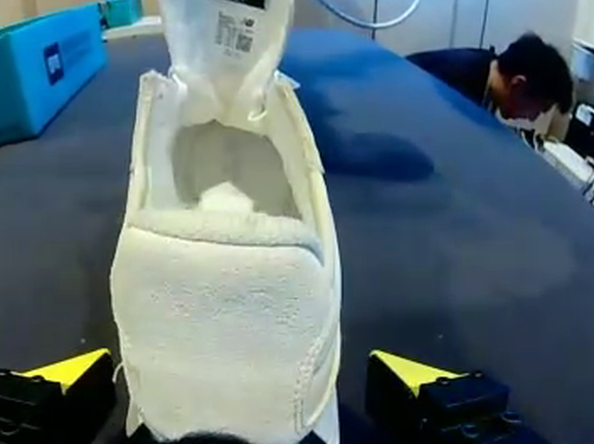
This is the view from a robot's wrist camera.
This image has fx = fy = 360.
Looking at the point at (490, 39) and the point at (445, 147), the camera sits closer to the point at (445, 147).
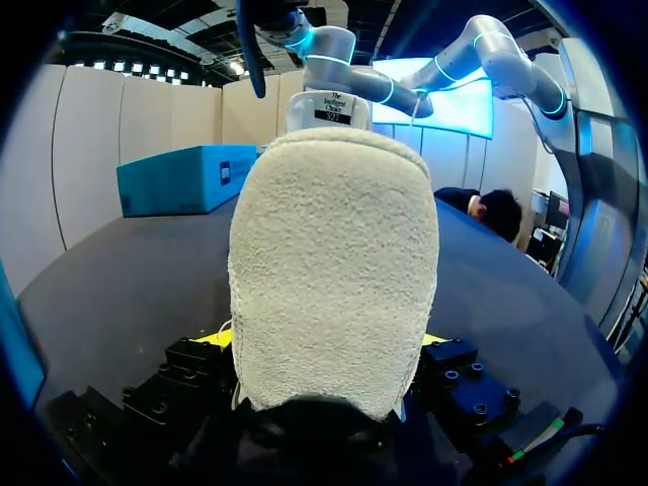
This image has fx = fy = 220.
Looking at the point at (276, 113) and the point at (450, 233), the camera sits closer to the point at (450, 233).
